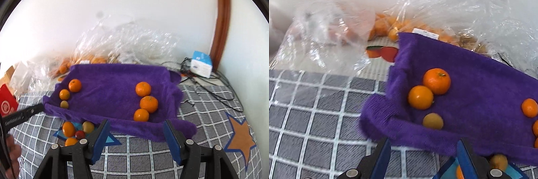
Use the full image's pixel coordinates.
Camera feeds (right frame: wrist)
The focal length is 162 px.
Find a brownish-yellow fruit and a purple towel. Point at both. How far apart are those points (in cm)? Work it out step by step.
Brownish-yellow fruit: pixel (432, 121), depth ≈ 19.8 cm
Purple towel: pixel (479, 86), depth ≈ 29.7 cm
Offset across the image ≈ 10.9 cm
Depth offset = 29.7 - 19.8 = 9.9 cm
Straight-line distance = sqrt(offset across the image^2 + depth offset^2) = sqrt(10.9^2 + 9.9^2) = 14.7 cm
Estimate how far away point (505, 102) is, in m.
0.292
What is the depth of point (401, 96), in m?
0.199
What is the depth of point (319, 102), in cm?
19.1
